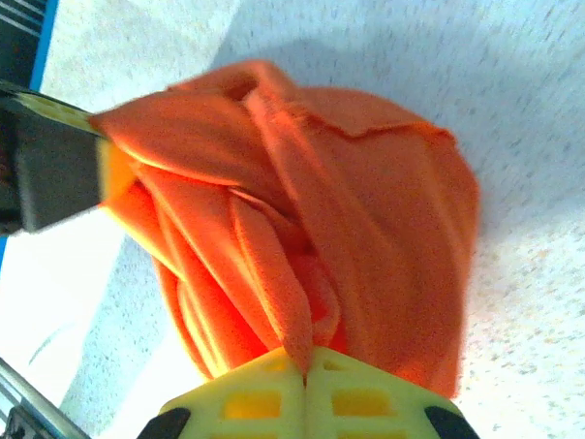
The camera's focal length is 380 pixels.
point (535, 388) depth (from camera) = 19.6 centimetres.
point (39, 261) distance to camera = 52.3 centimetres.
closer: point (83, 255) or point (566, 360) = Point (566, 360).
depth reading for point (569, 324) = 19.2 centimetres.
point (519, 111) observed depth = 21.9 centimetres.
